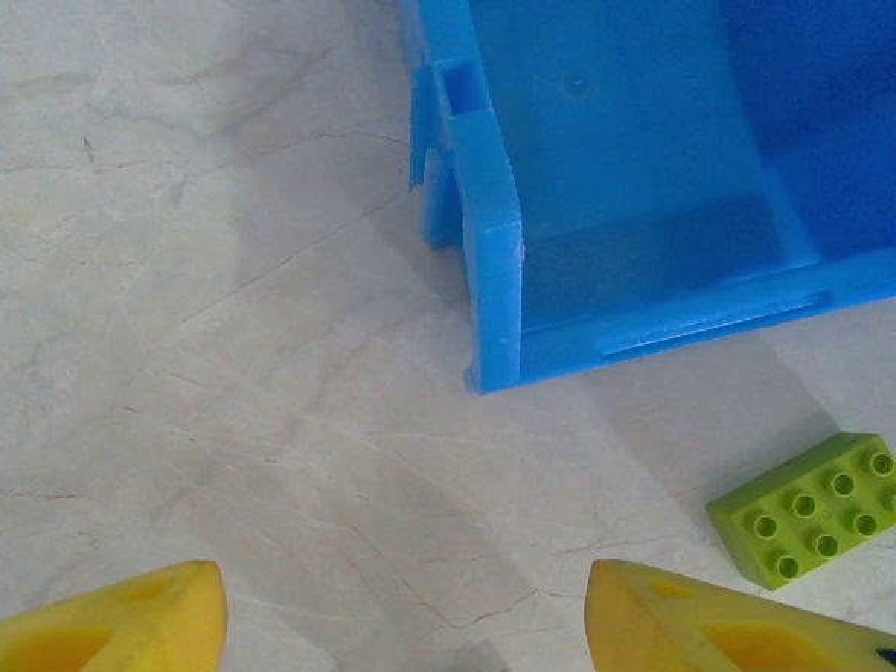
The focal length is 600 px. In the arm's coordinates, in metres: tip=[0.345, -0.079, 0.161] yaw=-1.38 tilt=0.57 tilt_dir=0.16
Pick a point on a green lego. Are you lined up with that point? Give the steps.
Green lego: pixel (826, 502)
Spot straight below the gripper: (397, 499)
Offset right in the image ≈ 0.157 m
Offset up in the image ≈ -0.002 m
Image right, in the arm's axes = (cos(yaw), sin(yaw)) = (cos(-1.38), sin(-1.38)) = (0.190, -0.982)
Image up, in the arm's axes = (-sin(yaw), cos(yaw)) = (0.982, 0.190)
Move = offset right × image right + offset up × image up = 0.157 × (0.190, -0.982) + (-0.002) × (0.982, 0.190) = (0.028, -0.155) m
New position = tip + move = (0.345, -0.079) + (0.028, -0.155) = (0.373, -0.234) m
Distance to move = √(0.028² + (-0.155)²) = 0.158 m
Lined up (within 0.02 m)? 0.158 ≥ 0.02, so no
